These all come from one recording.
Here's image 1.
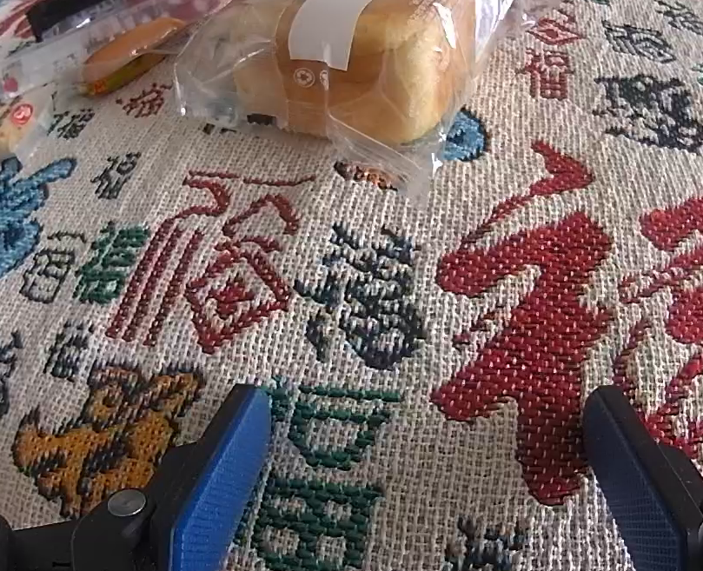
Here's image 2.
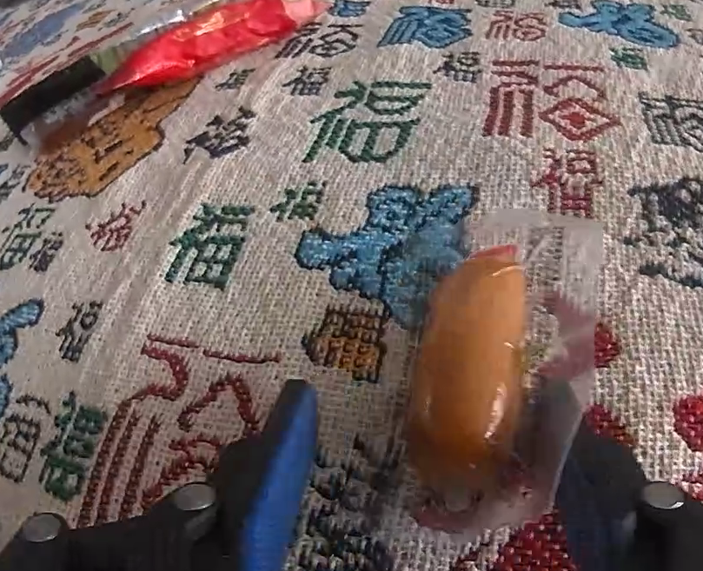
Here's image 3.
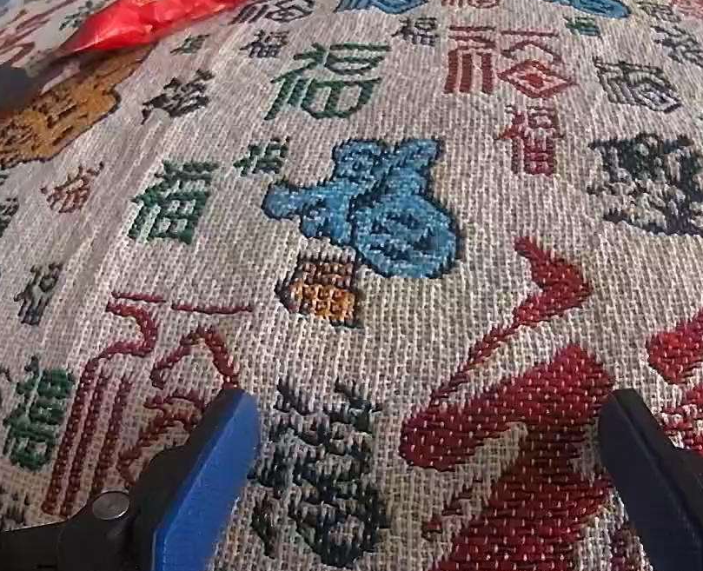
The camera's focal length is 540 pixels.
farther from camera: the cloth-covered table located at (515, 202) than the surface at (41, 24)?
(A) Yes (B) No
(B)
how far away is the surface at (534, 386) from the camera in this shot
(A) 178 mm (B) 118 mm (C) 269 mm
(B)
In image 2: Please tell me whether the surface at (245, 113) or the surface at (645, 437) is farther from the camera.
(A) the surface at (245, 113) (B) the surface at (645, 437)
(A)
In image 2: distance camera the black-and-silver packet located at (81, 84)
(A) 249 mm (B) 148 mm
(A)
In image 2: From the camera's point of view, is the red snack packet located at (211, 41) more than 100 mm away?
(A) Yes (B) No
(A)
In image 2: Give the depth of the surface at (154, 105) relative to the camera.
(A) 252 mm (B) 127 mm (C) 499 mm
(A)
